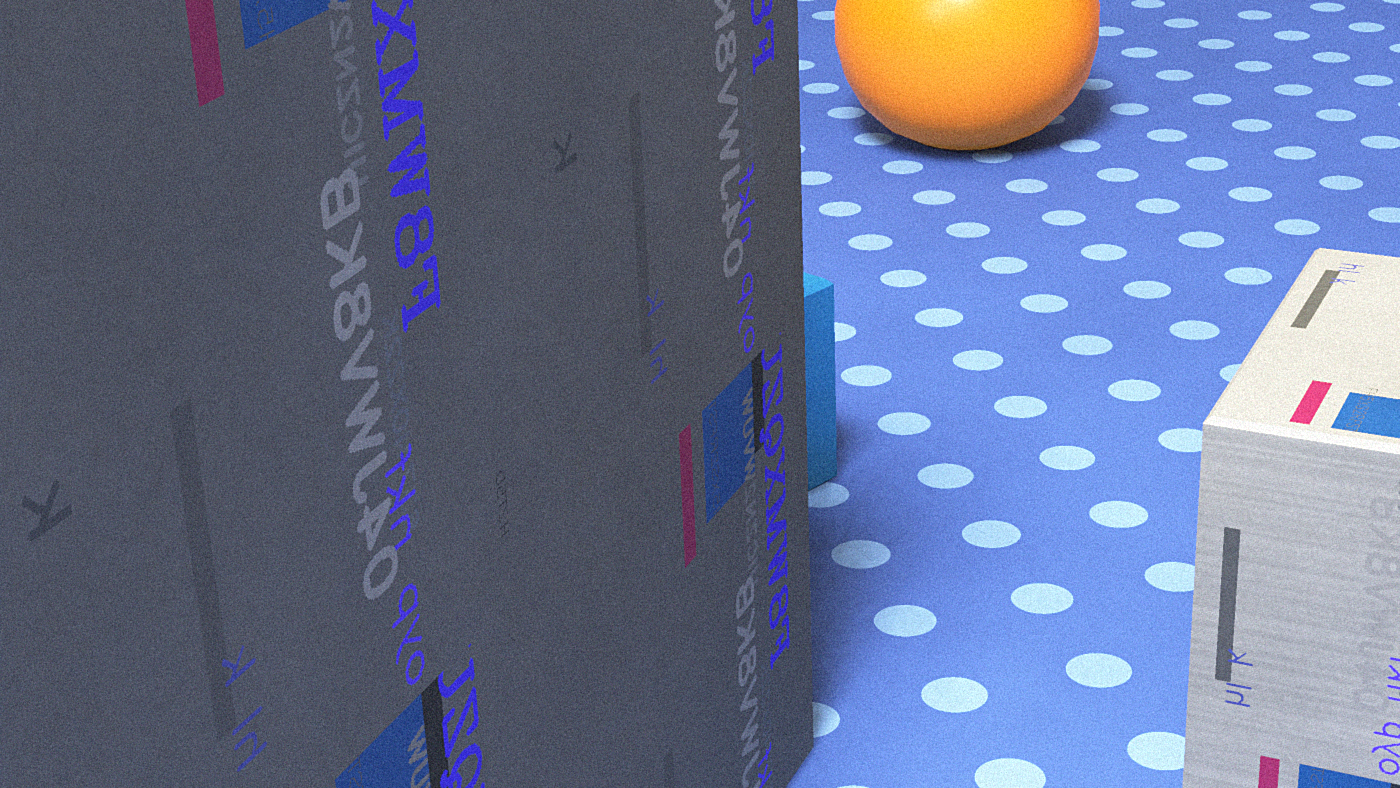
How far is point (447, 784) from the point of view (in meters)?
0.243

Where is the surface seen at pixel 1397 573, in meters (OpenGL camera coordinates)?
(0.084, -0.021, -0.279)

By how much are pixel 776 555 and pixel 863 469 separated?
11.6 centimetres

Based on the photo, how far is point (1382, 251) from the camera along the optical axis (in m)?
0.531

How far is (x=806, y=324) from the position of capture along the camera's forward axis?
41.7cm

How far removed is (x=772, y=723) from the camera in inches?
13.15

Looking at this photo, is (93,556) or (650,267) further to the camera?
(650,267)

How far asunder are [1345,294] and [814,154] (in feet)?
0.992

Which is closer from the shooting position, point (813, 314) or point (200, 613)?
point (200, 613)

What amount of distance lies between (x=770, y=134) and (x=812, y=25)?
1.400 ft

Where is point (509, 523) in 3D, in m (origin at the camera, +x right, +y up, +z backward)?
(-0.020, -0.014, -0.248)

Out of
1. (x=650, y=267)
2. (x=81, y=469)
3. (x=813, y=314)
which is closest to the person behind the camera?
(x=81, y=469)

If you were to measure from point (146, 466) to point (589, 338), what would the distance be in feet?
0.266

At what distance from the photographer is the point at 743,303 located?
0.302 metres

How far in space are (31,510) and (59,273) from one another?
0.70 inches

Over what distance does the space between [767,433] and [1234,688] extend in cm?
7.0

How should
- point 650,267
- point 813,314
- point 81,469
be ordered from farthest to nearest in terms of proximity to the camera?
point 813,314 → point 650,267 → point 81,469

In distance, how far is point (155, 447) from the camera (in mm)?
188

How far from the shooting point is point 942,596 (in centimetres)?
39.5

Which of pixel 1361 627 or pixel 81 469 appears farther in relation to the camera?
pixel 1361 627

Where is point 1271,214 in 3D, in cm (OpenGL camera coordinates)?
(13.6, 4.3, -55.5)

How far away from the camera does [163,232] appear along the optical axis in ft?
0.606

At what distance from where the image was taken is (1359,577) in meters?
0.281
